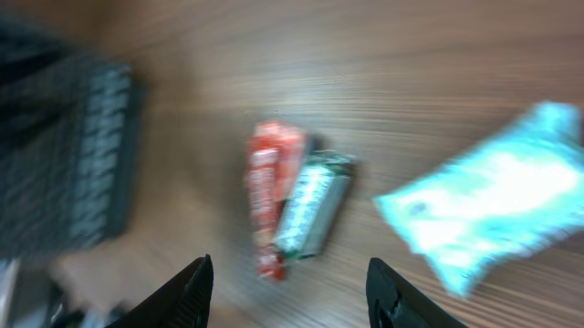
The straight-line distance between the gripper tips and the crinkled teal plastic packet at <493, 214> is 14.5 centimetres.
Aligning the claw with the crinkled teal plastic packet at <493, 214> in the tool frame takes 12.1 centimetres right and 2.9 centimetres down.
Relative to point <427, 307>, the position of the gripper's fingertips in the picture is higher.
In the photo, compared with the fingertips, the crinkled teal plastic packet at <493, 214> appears higher.
